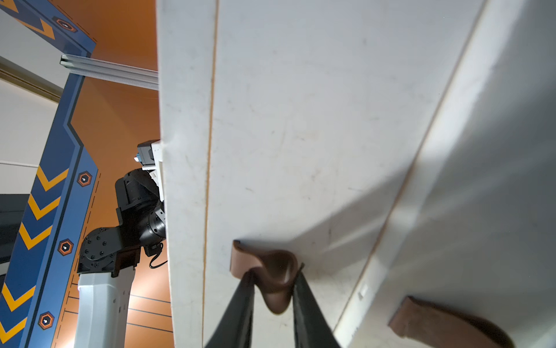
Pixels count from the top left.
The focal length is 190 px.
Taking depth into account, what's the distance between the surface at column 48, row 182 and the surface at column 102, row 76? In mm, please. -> 352
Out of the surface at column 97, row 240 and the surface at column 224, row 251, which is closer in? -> surface at column 224, row 251
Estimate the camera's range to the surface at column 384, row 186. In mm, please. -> 71
